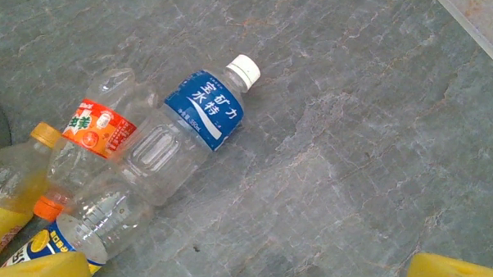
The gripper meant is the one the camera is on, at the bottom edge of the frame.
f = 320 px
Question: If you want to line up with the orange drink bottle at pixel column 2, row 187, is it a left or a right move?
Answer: left

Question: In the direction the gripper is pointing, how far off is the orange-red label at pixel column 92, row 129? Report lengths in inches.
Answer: 7.6

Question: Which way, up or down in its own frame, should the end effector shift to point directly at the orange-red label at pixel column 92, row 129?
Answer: down

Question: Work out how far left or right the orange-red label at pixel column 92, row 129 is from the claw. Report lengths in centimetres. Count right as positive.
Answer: -13.8

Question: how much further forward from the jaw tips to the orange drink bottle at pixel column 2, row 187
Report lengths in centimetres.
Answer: 16.9

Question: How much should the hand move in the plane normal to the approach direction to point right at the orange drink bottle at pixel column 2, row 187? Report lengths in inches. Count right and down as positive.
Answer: [-8.6, 3.2]

